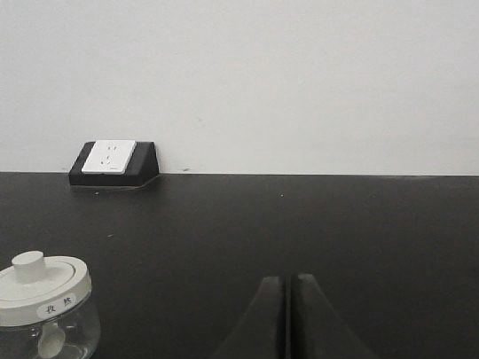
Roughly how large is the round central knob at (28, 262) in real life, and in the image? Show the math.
True size ≈ 2.4 cm
Edges: (26, 253), (33, 281)
Apparent size = sqrt((33 - 26)^2 + (281 - 253)^2) = 29 px
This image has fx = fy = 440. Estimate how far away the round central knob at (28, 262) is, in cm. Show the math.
Depth = focal length * true size / apparent size = 440 * 2.4 / 29 = 36.4 cm
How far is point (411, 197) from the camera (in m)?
0.736
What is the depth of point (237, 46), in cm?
80.9
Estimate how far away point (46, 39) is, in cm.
85.5
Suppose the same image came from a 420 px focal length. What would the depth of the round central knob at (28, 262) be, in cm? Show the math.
Depth = focal length * true size / apparent size = 420 * 2.4 / 29 = 34.8 cm
